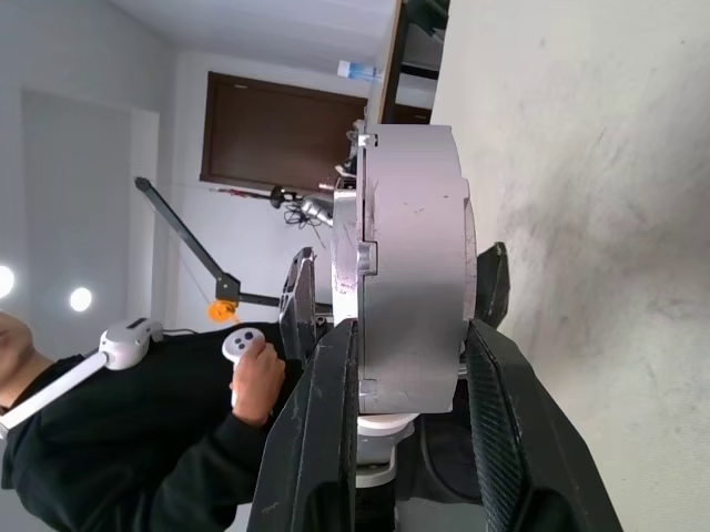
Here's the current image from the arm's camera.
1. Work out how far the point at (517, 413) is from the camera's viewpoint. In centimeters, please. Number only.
7.2
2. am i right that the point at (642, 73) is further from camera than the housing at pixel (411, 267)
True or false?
True.
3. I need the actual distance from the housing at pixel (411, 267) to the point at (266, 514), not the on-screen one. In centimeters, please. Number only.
5.4
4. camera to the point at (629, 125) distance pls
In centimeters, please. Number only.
20.5
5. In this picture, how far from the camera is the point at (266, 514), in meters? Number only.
0.060
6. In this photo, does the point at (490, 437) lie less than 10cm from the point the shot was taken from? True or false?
True.
